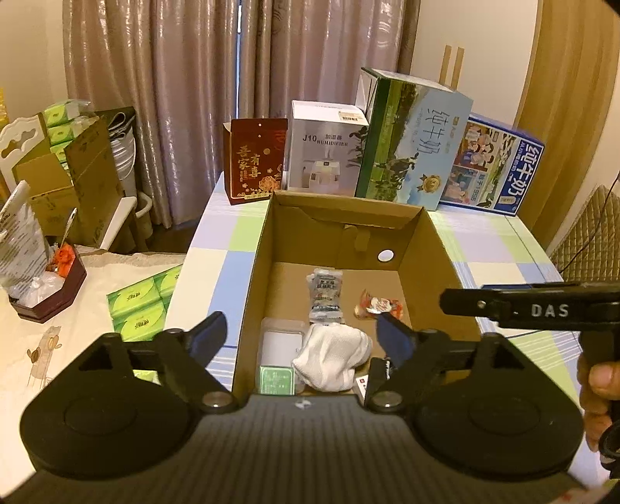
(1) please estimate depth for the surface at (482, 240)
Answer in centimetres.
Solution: Its depth is about 55.0 cm.
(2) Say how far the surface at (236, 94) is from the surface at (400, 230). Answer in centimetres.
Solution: Just about 118.7 cm.
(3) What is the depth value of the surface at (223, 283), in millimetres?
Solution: It's about 413 mm away.
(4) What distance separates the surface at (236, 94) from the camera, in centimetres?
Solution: The surface at (236, 94) sits about 123.4 cm away.
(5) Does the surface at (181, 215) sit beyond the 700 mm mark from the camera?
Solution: yes
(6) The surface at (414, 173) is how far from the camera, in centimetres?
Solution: Roughly 54.2 cm.
